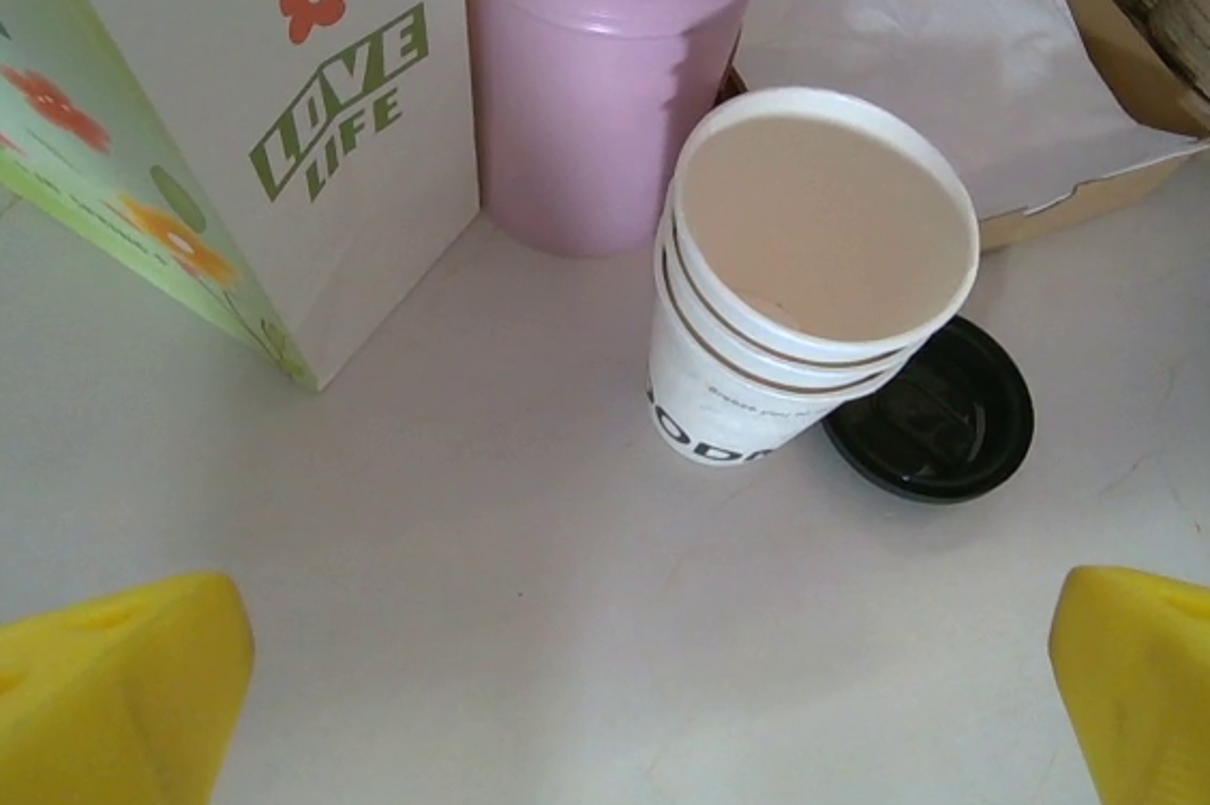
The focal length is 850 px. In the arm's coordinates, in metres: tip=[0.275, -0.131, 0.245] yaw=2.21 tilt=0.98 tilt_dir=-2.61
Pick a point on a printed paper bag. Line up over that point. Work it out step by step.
Printed paper bag: pixel (206, 46)
Going straight down, the gripper lands at: (543, 729)
Offset right in the picture ≈ -0.092 m
Offset up in the picture ≈ 0.129 m
Picture right, in the arm's axes = (cos(yaw), sin(yaw)) = (cos(2.21), sin(2.21)) = (-0.597, 0.803)
Picture up, in the arm's axes = (-sin(yaw), cos(yaw)) = (-0.803, -0.597)
Move = offset right × picture right + offset up × picture up = -0.092 × (-0.597, 0.803) + 0.129 × (-0.803, -0.597) = (-0.049, -0.151) m
Target = tip + move = (0.275, -0.131) + (-0.049, -0.151) = (0.226, -0.282) m
Length of the move = √((-0.049)² + (-0.151)²) = 0.159 m
Lined up before the move (within 0.02 m)? 0.159 ≥ 0.02, so no
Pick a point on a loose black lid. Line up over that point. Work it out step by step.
Loose black lid: pixel (930, 414)
Going straight down, the gripper lands at: (543, 729)
Offset right in the picture ≈ 0.159 m
Offset up in the picture ≈ 0.122 m
Picture right, in the arm's axes = (cos(yaw), sin(yaw)) = (cos(2.21), sin(2.21)) = (-0.597, 0.803)
Picture up, in the arm's axes = (-sin(yaw), cos(yaw)) = (-0.803, -0.597)
Move = offset right × picture right + offset up × picture up = 0.159 × (-0.597, 0.803) + 0.122 × (-0.803, -0.597) = (-0.193, 0.055) m
Target = tip + move = (0.275, -0.131) + (-0.193, 0.055) = (0.082, -0.076) m
Length of the move = √((-0.193)² + 0.055²) = 0.201 m
Lined up before the move (within 0.02 m)? 0.201 ≥ 0.02, so no
